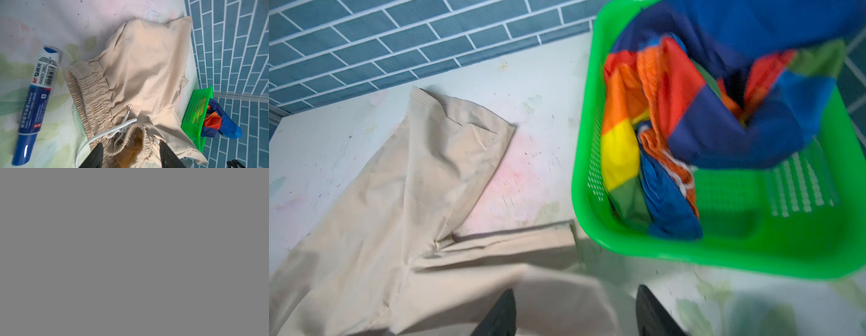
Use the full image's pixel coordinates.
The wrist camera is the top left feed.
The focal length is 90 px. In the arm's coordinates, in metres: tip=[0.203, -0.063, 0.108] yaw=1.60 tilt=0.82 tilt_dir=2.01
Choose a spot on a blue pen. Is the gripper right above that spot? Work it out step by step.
Blue pen: pixel (34, 101)
Where the gripper would land: (97, 121)
Gap right in the picture ≈ -0.063 m
Gap up in the picture ≈ 0.037 m
Picture right, in the arm's axes = (cos(yaw), sin(yaw)) = (cos(1.60), sin(1.60)) = (-0.029, 1.000)
Picture up, in the arm's axes = (-sin(yaw), cos(yaw)) = (-1.000, -0.029)
Move = gap right × picture right + gap up × picture up = -0.063 × (-0.029, 1.000) + 0.037 × (-1.000, -0.029) = (-0.035, -0.064) m
Goal = tip + move = (0.203, -0.063) + (-0.035, -0.064) = (0.168, -0.127) m
Length of the move = √((-0.035)² + (-0.064)²) = 0.073 m
Lined up (within 0.02 m)? 0.073 ≥ 0.02, so no
